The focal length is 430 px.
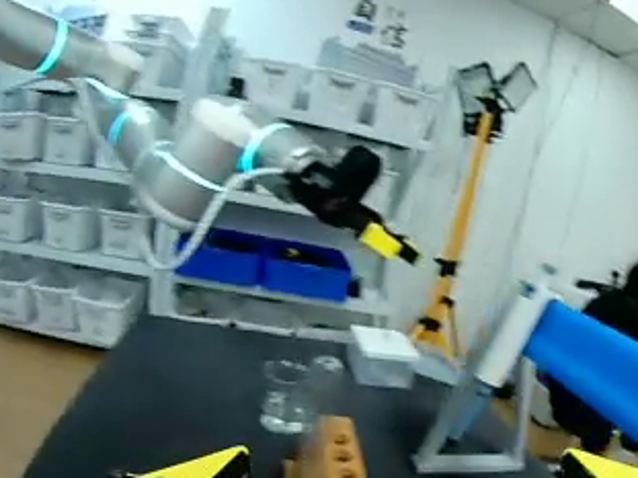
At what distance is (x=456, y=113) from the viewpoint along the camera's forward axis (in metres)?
2.50

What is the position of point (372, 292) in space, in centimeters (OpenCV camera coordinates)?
(28.1, 28.1, 227.0)

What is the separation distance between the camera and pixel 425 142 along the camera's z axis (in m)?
2.01

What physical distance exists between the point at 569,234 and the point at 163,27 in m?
2.87

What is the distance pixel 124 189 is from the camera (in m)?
2.40

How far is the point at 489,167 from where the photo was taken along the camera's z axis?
8.450 ft

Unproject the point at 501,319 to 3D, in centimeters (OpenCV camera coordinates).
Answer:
(20.8, 9.0, 45.9)

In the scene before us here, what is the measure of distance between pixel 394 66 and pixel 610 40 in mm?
1610

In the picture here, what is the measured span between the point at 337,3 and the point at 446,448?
2.52 m

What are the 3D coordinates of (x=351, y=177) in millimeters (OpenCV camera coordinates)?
(40, -79, 548)

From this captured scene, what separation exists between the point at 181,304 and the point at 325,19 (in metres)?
1.82

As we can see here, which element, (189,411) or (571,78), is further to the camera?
(571,78)

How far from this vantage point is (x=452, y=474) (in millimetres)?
484

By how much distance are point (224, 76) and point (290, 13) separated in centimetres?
55.7

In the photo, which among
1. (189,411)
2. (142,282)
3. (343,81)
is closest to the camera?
(189,411)

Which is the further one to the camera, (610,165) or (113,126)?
(610,165)

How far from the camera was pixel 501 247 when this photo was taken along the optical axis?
8.714 feet

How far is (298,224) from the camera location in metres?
2.58

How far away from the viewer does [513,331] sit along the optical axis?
0.41m

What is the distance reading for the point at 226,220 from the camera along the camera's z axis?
2535 mm

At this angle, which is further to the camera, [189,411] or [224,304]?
[224,304]

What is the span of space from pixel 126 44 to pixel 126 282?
126.1cm

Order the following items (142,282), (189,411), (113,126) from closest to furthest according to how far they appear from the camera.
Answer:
(189,411)
(113,126)
(142,282)
